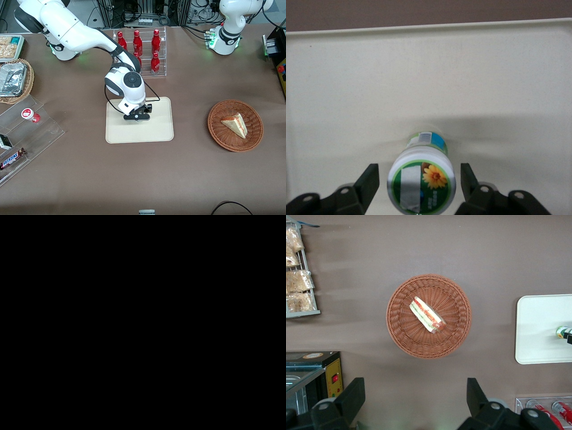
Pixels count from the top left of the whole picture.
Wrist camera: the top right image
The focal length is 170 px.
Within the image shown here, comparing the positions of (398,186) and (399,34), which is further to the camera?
(399,34)

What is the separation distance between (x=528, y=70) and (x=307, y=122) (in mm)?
278

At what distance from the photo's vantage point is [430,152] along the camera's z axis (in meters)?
0.137

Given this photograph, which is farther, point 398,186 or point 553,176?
point 553,176

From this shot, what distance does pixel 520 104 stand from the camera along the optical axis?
0.206 metres

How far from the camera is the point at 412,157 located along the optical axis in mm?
133

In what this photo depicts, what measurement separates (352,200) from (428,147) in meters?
0.070

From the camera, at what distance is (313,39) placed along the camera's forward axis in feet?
0.677

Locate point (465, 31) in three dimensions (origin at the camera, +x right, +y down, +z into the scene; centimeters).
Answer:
(4.3, -8.9, 20.1)

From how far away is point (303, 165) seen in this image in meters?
0.221

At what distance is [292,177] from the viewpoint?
0.729 feet

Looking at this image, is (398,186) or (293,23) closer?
(398,186)

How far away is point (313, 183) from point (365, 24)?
211mm

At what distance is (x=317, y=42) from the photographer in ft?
0.678

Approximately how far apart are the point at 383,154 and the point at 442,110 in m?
0.092

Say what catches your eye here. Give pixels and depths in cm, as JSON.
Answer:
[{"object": "green gum", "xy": [421, 182], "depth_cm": 13.3}, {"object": "cream tray", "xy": [420, 81], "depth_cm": 20.8}]

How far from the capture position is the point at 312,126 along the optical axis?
0.709 ft

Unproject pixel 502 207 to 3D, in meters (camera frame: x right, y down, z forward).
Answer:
(0.040, 0.054, 0.092)
